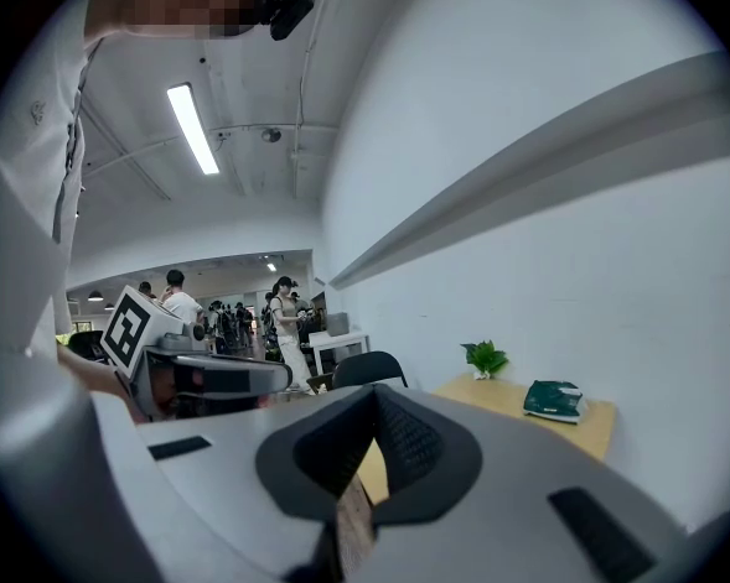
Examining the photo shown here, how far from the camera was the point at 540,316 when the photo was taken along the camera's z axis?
46.9 cm

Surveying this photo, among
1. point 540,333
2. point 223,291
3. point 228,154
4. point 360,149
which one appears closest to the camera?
point 540,333

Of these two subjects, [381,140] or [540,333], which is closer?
[540,333]

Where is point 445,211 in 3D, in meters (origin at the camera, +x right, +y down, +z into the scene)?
(0.382, -0.388, 0.809)

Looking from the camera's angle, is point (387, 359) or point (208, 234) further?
point (208, 234)

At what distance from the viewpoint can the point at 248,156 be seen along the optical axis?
2.123 meters

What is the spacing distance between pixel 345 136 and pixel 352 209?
0.887m

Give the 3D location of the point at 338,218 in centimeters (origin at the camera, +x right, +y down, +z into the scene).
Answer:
(-31.0, -85.9, 211.1)

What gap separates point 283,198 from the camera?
330.8cm

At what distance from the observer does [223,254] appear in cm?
291.0

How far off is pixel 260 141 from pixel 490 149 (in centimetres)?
278.0

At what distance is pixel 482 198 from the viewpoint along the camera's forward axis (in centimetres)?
62.5

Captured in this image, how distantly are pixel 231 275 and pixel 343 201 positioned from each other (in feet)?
12.719

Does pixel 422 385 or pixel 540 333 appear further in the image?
pixel 422 385

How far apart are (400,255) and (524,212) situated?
84.9cm

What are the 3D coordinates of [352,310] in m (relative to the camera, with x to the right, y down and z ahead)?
(-0.176, 0.263, 2.622)

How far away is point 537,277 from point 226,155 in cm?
347.5

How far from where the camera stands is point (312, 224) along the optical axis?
3.465 m

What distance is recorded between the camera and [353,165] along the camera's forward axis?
1492 mm

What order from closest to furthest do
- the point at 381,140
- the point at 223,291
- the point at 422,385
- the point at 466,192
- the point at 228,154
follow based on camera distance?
the point at 466,192 → the point at 381,140 → the point at 422,385 → the point at 228,154 → the point at 223,291

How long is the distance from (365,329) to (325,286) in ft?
5.179

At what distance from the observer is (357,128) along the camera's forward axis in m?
1.319

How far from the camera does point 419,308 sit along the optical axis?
3.730 ft
